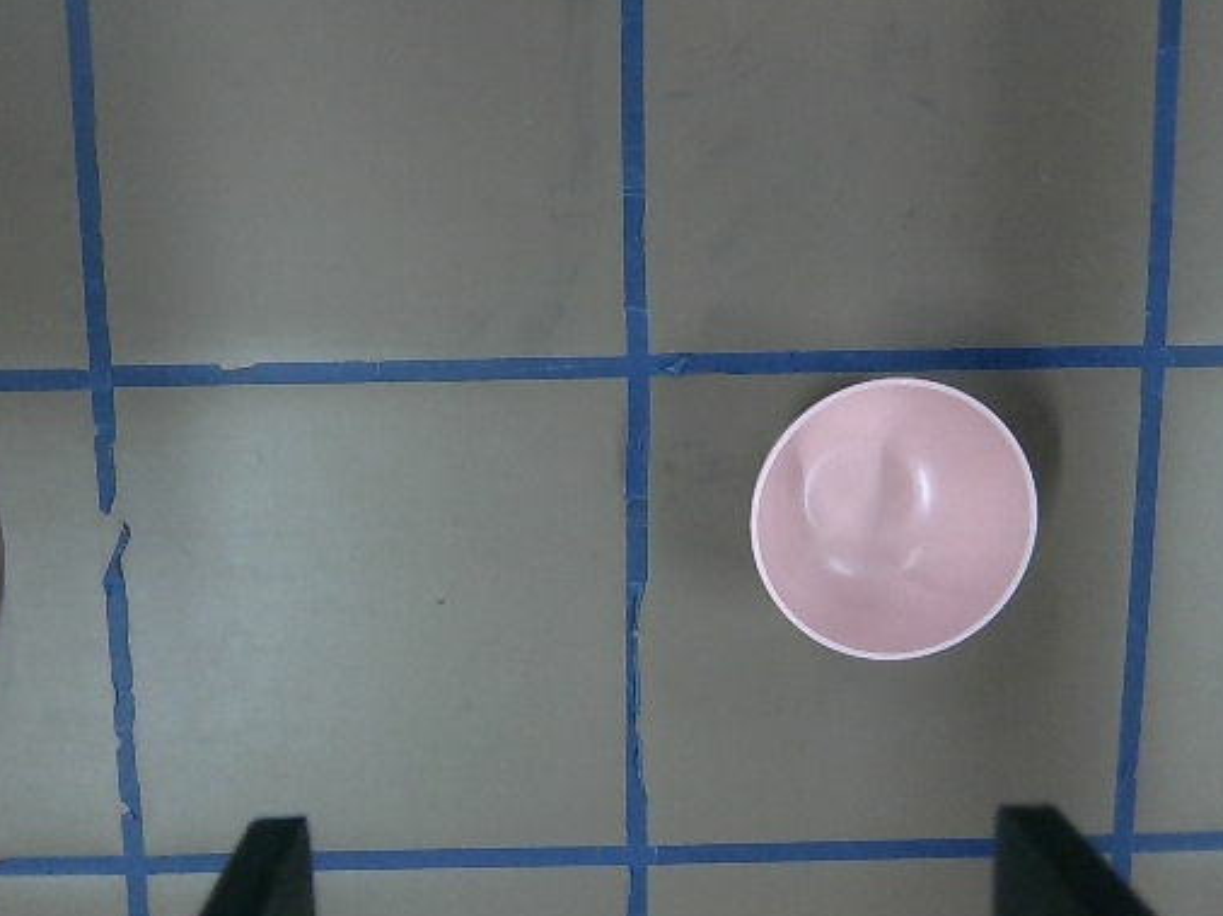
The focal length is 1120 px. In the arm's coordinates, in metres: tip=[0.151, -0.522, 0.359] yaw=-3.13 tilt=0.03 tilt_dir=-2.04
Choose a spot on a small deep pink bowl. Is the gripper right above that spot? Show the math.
Small deep pink bowl: pixel (890, 518)
Where the gripper would land: (584, 499)
Error right in the image ≈ 0.142 m
Error up in the image ≈ -0.013 m
Image right, in the arm's axes = (cos(yaw), sin(yaw)) = (cos(-3.13), sin(-3.13)) = (-1.000, -0.012)
Image up, in the arm's axes = (-sin(yaw), cos(yaw)) = (0.012, -1.000)
Move = error right * image right + error up * image up = 0.142 * (-1.000, -0.012) + (-0.013) * (0.012, -1.000) = (-0.142, 0.011) m
New position = tip + move = (0.151, -0.522) + (-0.142, 0.011) = (0.009, -0.511) m
Distance to move = sqrt((-0.142)^2 + 0.011^2) = 0.142 m
Lined up (within 0.02 m)? 0.142 >= 0.02, so no
